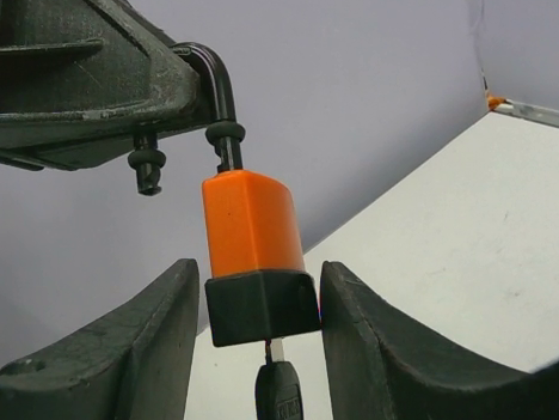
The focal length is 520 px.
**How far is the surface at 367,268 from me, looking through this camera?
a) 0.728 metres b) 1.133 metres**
a

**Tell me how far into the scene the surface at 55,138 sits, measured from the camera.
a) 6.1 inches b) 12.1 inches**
a

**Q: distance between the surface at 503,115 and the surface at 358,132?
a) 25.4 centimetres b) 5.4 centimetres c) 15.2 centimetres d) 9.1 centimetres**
a

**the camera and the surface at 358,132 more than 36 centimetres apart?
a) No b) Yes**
b

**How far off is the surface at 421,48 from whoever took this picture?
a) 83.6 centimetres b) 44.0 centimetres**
a

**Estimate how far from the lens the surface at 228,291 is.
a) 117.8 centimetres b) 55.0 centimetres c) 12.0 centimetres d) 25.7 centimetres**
c

